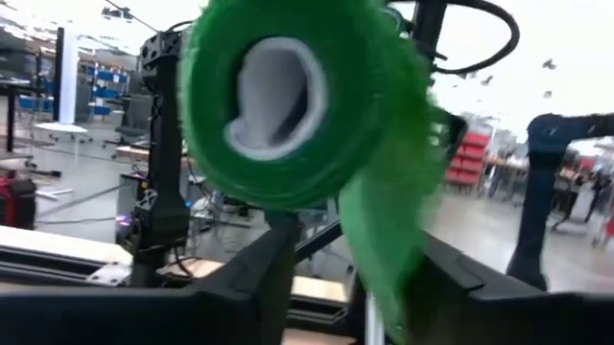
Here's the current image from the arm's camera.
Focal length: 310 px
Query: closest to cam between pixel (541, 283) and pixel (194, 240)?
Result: pixel (541, 283)
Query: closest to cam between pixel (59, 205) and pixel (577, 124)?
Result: pixel (577, 124)
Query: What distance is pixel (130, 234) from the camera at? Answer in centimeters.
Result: ~48.3 centimeters
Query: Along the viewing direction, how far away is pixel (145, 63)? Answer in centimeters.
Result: ~44.5 centimeters
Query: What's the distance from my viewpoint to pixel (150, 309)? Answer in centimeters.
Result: ~3.5 centimeters
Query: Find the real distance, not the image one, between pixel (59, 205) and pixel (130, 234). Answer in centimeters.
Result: ~282.3 centimeters
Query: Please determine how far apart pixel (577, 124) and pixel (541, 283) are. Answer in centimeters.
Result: ~25.1 centimeters
